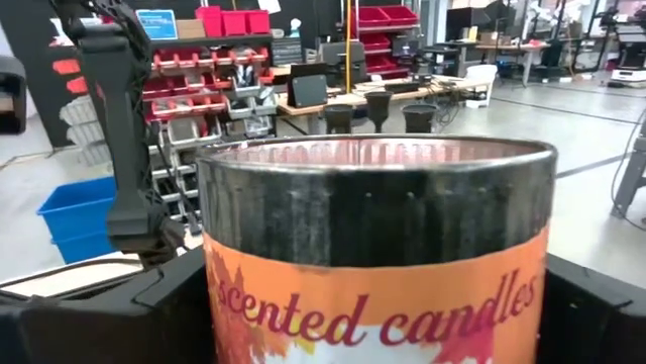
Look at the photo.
(1) Determine how far the end effector tips are from the candle tin located at (375, 252).
Solution: The gap is 2.3in.
